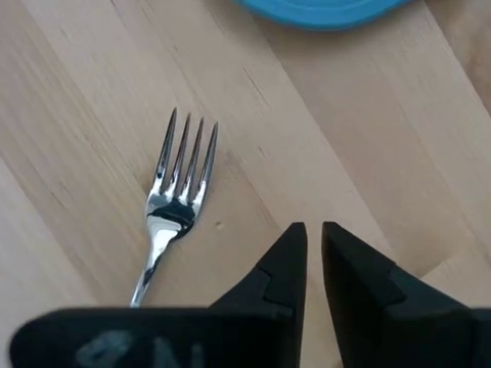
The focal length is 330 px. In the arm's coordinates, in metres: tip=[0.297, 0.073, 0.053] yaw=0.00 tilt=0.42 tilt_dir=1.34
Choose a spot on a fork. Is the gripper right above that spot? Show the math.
Fork: at (172, 212)
Going straight down, the gripper lands at: (295, 226)
Error right in the picture ≈ -0.061 m
Error up in the picture ≈ 0.008 m
Picture right, in the arm's axes = (cos(yaw), sin(yaw)) = (cos(0.00), sin(0.00)) = (1.000, 0.000)
Picture up, in the arm's axes = (-sin(yaw), cos(yaw)) = (0.000, 1.000)
Move = error right × picture right + error up × picture up = -0.061 × (1.000, 0.000) + 0.008 × (0.000, 1.000) = (-0.061, 0.008) m
New position = tip + move = (0.297, 0.073) + (-0.061, 0.008) = (0.236, 0.081) m
Length of the move = √((-0.061)² + 0.008²) = 0.062 m
Lined up (within 0.02 m)? 0.062 ≥ 0.02, so no
